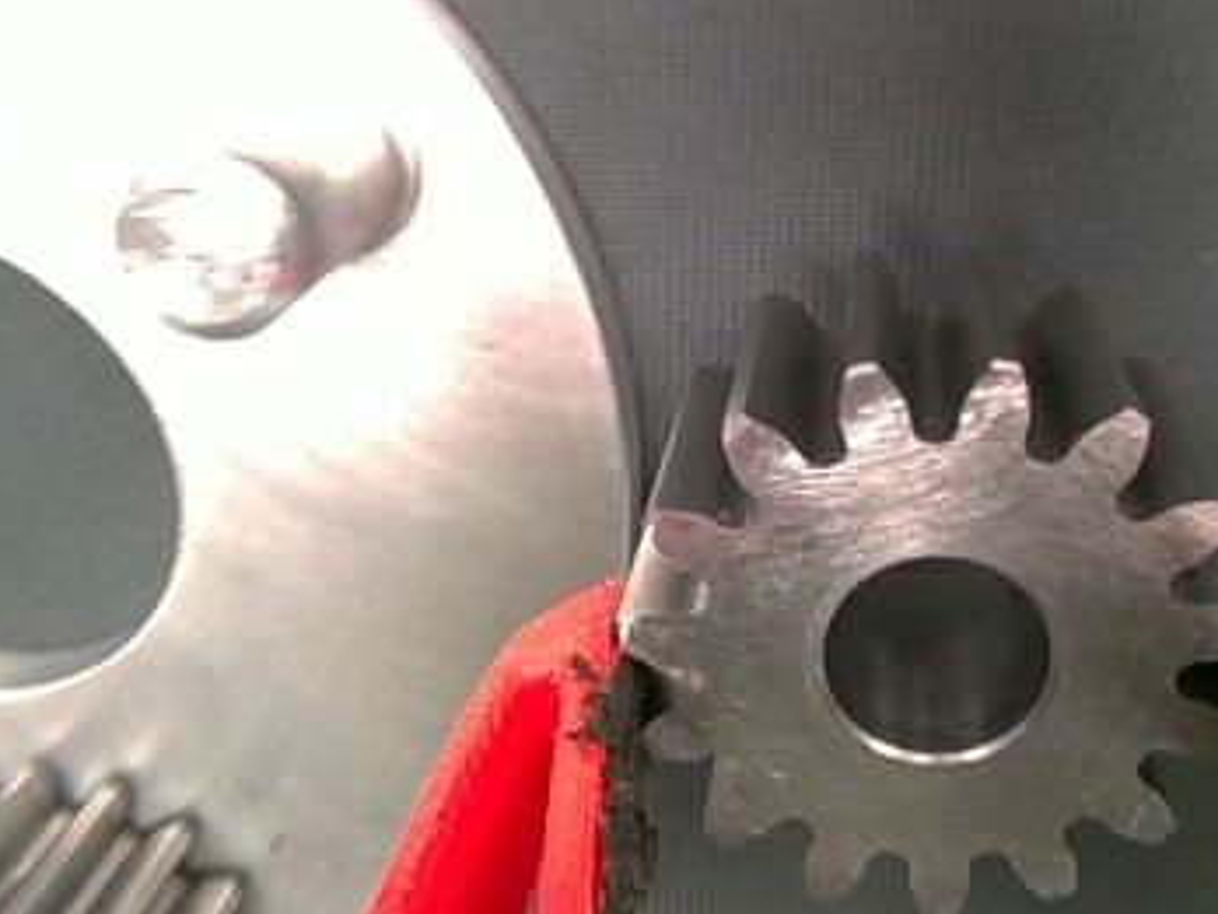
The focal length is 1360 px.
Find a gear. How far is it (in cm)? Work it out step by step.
Position in the image: (960, 632)
Endpoints: (649, 520), (1213, 661)
Size in pixels = √((1213 - 649)² + (661 - 520)²) = 581 px
True size ≈ 3.6 cm
Depth = focal length · true size / size in pixels = 1360 · 3.6 / 581 = 8.4 cm
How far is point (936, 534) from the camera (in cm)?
8.2
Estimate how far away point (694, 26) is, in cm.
12.2
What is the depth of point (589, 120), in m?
0.12
